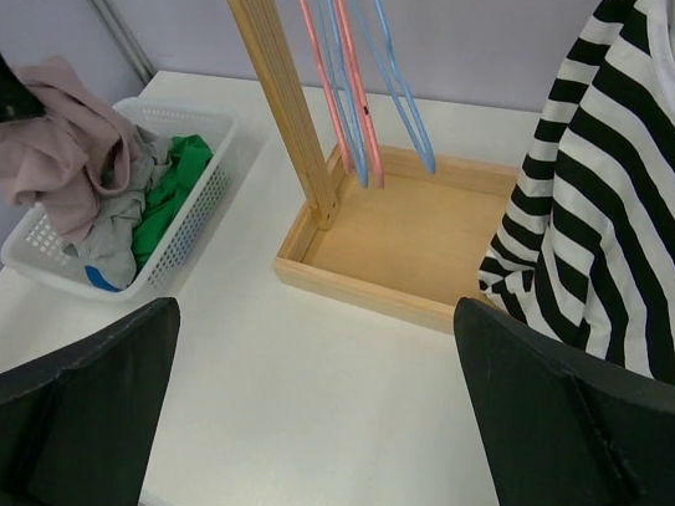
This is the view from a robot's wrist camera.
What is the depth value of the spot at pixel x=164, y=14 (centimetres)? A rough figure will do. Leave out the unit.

89

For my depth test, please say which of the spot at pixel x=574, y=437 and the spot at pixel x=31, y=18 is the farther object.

spot at pixel x=31, y=18

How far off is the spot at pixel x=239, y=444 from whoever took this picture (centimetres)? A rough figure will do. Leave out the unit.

58

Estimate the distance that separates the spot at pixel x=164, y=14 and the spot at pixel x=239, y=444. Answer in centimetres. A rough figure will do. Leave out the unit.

77

